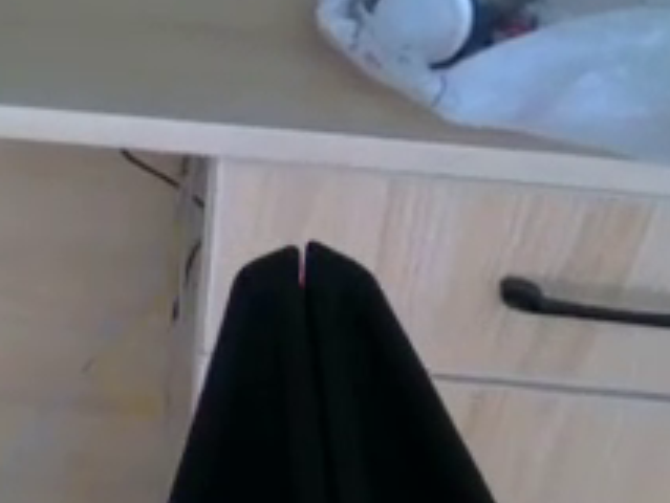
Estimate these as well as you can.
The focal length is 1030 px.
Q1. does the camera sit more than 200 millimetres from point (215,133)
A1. yes

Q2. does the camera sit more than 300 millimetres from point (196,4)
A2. yes

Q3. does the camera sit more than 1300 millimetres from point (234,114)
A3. no

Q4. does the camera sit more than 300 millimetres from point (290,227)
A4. yes

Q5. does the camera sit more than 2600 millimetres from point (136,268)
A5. no

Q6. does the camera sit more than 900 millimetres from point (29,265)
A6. yes

